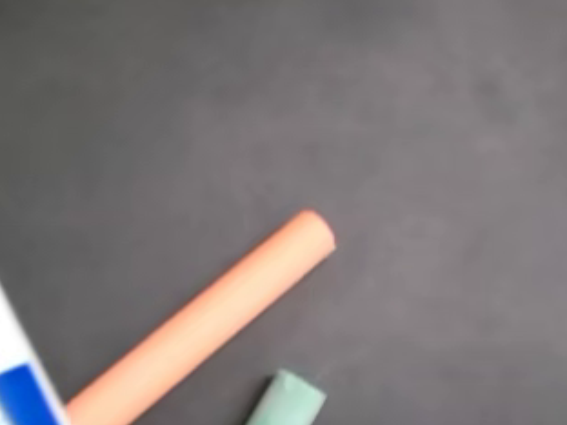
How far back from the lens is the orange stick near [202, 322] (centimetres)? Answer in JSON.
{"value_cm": 10.9}
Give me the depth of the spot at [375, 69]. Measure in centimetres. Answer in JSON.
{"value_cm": 13.4}
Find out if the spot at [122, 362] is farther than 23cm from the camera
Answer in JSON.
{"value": false}
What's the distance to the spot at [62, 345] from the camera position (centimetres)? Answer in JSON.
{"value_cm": 11.3}
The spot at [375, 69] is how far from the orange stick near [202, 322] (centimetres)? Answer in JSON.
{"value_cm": 6.4}
